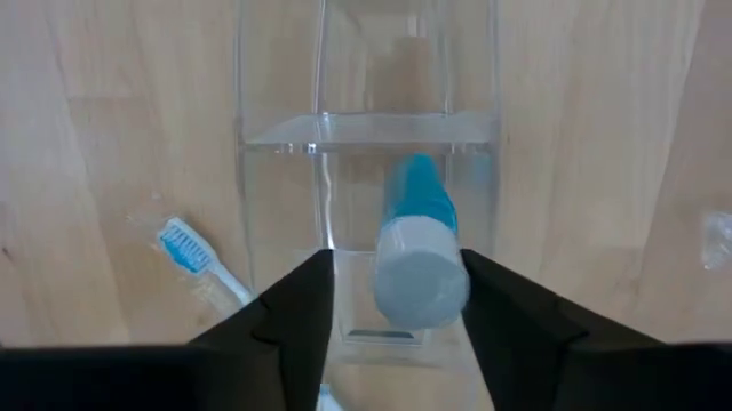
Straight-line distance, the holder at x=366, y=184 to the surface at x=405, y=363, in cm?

About 10.7 cm.

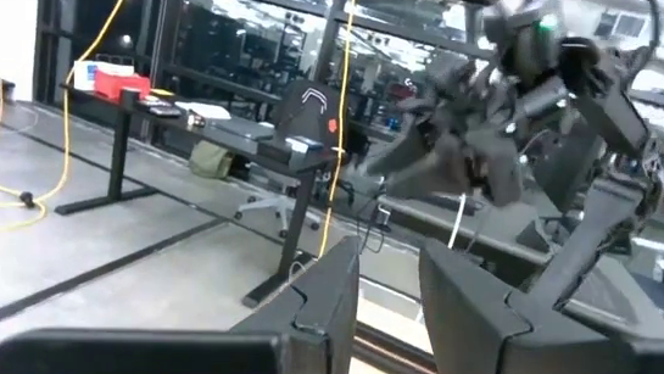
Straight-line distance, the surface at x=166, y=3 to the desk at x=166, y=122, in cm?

About 219.7 cm.

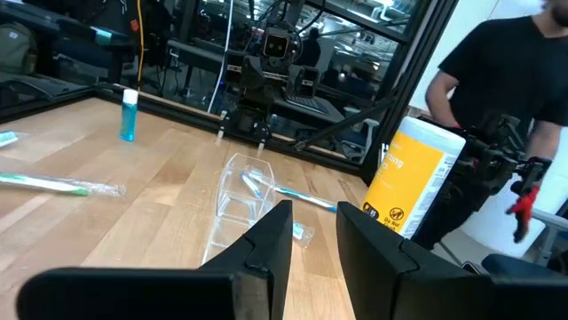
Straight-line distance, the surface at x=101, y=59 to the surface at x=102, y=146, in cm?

About 218.0 cm.

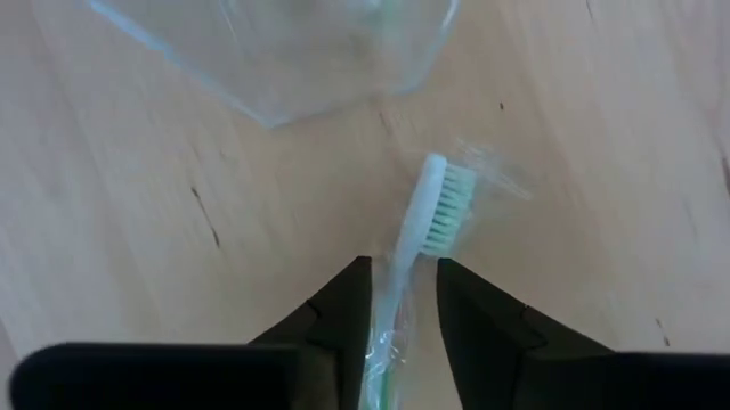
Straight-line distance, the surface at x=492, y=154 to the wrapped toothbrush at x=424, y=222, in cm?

About 3.1 cm.

